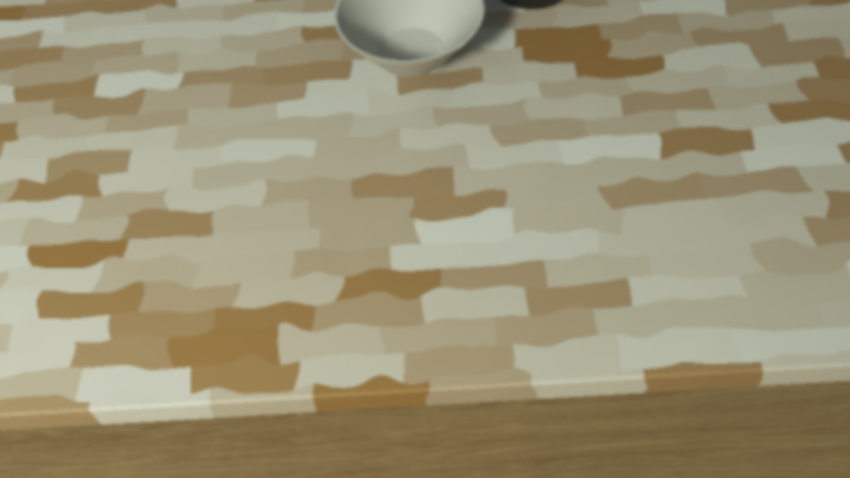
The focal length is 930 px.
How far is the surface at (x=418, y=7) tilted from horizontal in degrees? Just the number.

55

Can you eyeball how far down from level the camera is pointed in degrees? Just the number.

55

